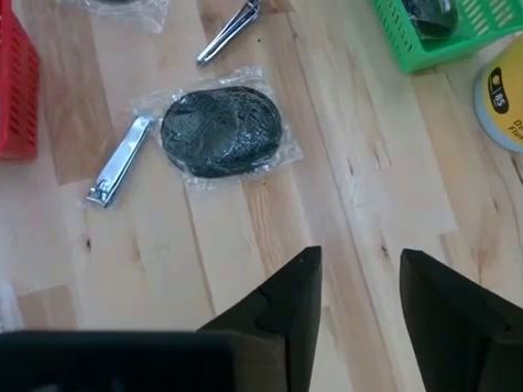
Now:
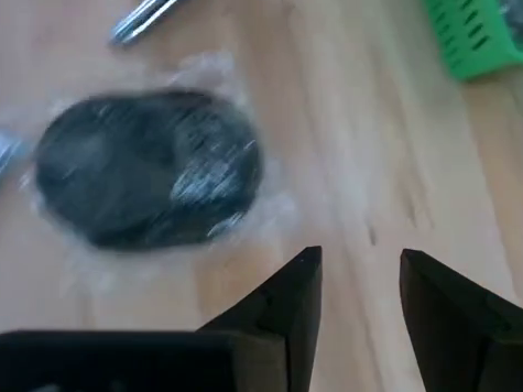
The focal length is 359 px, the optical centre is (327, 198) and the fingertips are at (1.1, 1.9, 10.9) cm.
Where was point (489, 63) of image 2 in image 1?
[414, 60]
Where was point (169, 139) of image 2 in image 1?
[229, 114]
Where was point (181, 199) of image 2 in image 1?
[237, 147]
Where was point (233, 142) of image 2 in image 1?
[265, 114]
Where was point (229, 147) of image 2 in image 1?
[263, 117]
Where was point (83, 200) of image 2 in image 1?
[186, 149]
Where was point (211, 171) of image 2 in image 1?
[253, 131]
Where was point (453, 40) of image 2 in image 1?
[398, 47]
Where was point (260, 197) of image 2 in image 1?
[282, 146]
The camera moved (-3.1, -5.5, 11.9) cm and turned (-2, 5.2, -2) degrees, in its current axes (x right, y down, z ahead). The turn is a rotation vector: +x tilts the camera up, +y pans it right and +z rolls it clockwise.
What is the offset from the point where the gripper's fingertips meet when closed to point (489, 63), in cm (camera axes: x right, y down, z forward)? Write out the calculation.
Same point in image 1: (414, 60)
Lens distortion: small
Without the rotation = (414, 60) rotated by (2, -5.2, 2) degrees = (386, 51)
Disparity in x = 386 − 489 = -103 px
Pixels from centre = 386 − 327 = 59 px
Depth = (focal length × move right − pixels from centre × move ahead) / disparity = (359 × (-3.1) − 59 × 11.9) / (-103) = (-1112.9 − 702.1) / (-103) = -1815 / (-103) = 17.6 cm
Right of the camera = (x − centre x) × depth / focal length = (489 − 327) × 17.6 / 359 = 7.9 cm
Down from the camera = (y − centre y) × depth / focal length = (63 − 198) × 17.6 / 359 = -6.6 cm
Offset = (right, down, depth) − fingertips = (7.9, -6.6, 17.6) − (1.1, 1.9, 10.9) = (6.8, -8.5, 6.7) cm
Between the fingers? no
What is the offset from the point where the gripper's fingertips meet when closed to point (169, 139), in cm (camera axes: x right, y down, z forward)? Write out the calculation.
Same point in image 1: (229, 114)
Lens distortion: small
Without the rotation = (229, 114) rotated by (2, -5.2, 2) degrees = (195, 94)
Disparity in y = 94 − 139 = -45 px
Pixels from centre = 94 − 198 = -104 px
Depth = (focal length × move down − pixels from centre × move ahead) / disparity = (359 × (-5.5) − (-104) × 11.9) / (-45) = (-1974.5 − (-1237.6)) / (-45) = -736.9 / (-45) = 16.4 cm
Right of the camera = (x − centre x) × depth / focal length = (169 − 327) × 16.4 / 359 = -7.2 cm
Down from the camera = (y − centre y) × depth / focal length = (139 − 198) × 16.4 / 359 = -2.7 cm
Offset = (right, down, depth) − fingertips = (-7.2, -2.7, 16.4) − (1.1, 1.9, 10.9) = (-8.3, -4.6, 5.5) cm
Between the fingers? no
